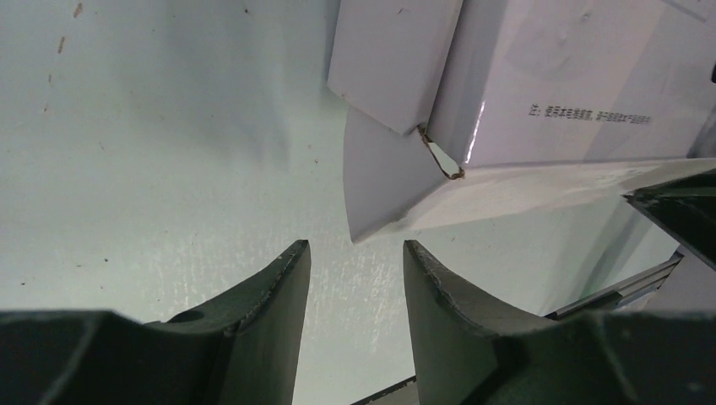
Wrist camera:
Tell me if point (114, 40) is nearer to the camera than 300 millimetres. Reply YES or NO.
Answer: YES
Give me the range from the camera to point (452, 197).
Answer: approx. 122 millimetres
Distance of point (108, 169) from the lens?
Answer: approx. 126 millimetres
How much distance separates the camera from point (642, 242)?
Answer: approx. 486 millimetres
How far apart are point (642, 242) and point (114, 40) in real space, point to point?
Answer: approx. 600 millimetres
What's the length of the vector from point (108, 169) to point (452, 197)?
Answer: approx. 119 millimetres
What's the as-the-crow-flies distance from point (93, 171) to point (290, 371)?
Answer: approx. 95 millimetres
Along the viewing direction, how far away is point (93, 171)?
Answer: approx. 124 millimetres
